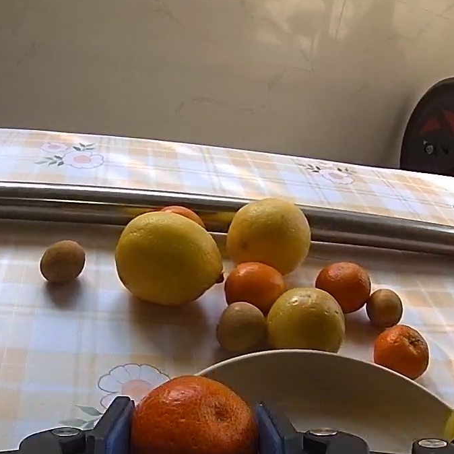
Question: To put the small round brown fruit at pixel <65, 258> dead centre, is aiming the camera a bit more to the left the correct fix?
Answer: yes

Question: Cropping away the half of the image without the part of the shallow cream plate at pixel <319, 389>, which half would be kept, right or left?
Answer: right

